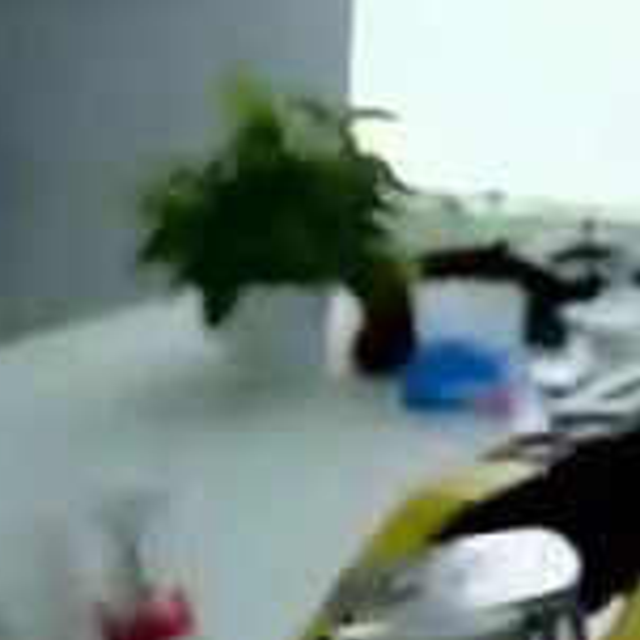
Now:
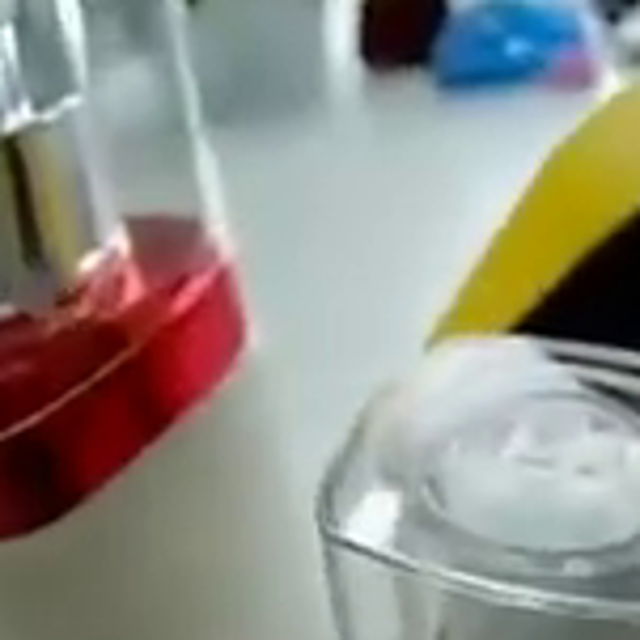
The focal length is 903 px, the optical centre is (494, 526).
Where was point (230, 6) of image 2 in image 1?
[258, 318]
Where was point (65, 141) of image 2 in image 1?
[160, 576]
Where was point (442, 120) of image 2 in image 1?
[400, 430]
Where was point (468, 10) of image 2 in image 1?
[428, 346]
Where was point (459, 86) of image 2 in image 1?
[414, 406]
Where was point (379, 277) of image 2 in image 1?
[309, 561]
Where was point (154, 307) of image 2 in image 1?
[176, 615]
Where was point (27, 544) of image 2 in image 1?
out of view
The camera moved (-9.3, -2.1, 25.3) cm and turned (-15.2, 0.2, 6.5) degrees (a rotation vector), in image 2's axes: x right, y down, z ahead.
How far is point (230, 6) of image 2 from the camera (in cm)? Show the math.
In image 1: (258, 318)
Lens distortion: too large to triangulate
Depth ≈ 64.4 cm
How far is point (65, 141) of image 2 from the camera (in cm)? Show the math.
In image 1: (160, 576)
Lens distortion: too large to triangulate
Depth ≈ 6.1 cm
